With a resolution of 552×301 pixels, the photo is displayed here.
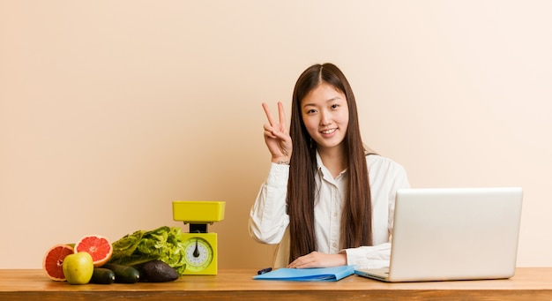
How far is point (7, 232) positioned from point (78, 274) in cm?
165

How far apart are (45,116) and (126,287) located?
69.8 inches

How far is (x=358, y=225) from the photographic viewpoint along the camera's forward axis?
9.66ft

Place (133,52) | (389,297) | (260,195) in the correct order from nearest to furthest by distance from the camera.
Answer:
(389,297)
(260,195)
(133,52)

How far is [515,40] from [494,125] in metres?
0.45

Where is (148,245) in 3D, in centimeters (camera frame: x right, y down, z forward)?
(-40, 30, 221)

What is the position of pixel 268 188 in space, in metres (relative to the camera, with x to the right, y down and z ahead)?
(-0.03, 0.16, 2.91)

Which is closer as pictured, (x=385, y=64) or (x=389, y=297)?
(x=389, y=297)

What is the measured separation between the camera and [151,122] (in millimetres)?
3570

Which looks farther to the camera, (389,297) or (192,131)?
(192,131)

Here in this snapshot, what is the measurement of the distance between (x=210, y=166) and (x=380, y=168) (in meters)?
0.94

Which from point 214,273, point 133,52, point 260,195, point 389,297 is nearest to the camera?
point 389,297

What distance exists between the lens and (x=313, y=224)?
3.02 metres

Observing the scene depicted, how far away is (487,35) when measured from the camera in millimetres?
3594

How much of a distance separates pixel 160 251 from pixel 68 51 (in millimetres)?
1716

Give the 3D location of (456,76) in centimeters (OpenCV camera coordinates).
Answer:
(92, -38, 359)

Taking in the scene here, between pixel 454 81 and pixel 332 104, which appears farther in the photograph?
pixel 454 81

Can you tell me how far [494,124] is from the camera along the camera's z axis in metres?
3.60

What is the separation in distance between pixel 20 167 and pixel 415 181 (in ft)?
6.58

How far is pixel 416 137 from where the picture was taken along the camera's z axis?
11.8 ft

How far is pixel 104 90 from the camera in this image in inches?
140

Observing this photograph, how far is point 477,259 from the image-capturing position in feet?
7.00

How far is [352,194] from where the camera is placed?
2.97 m
